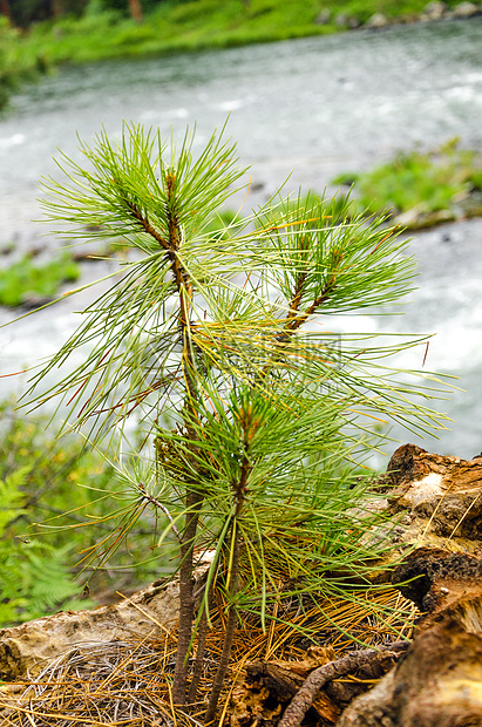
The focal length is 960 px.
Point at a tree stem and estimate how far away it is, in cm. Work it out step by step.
Position in the image: (228, 632)
Opposite edges: (211, 721), (235, 520)
Size in pixels = √((235 - 211)² + (721 - 520)²) = 202 px
True size ≈ 20.4 cm
Depth = focal length · true size / size in pixels = 960 · 20.4 / 202 = 97.0 cm
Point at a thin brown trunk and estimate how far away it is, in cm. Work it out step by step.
Position in the image: (187, 598)
Opposite edges: (180, 704), (194, 490)
Size in pixels = √((194 - 180)² + (704 - 490)²) = 214 px
True size ≈ 23.0 cm
Depth = focal length · true size / size in pixels = 960 · 23.0 / 214 = 103.2 cm
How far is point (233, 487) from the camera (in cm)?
91.0
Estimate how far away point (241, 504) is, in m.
0.911
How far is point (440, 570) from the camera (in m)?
0.975
